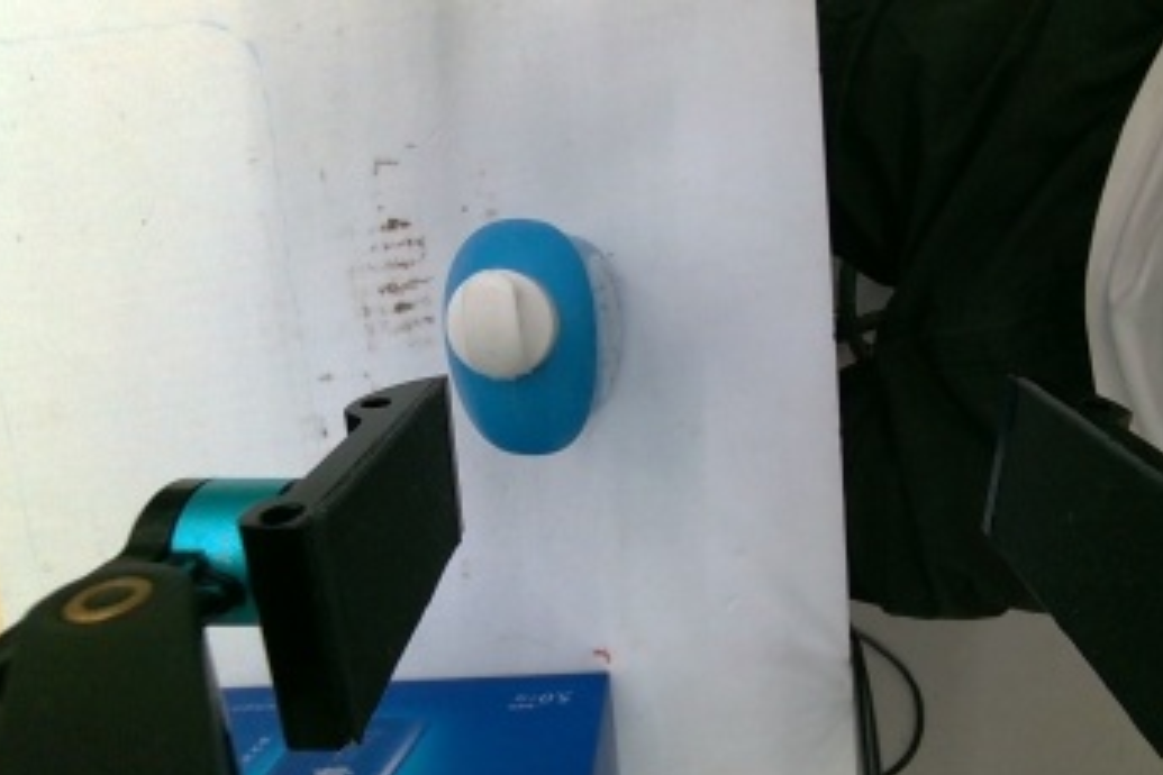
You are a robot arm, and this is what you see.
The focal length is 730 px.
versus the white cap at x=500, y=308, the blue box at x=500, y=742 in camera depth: farther
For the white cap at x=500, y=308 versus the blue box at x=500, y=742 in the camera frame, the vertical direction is up.
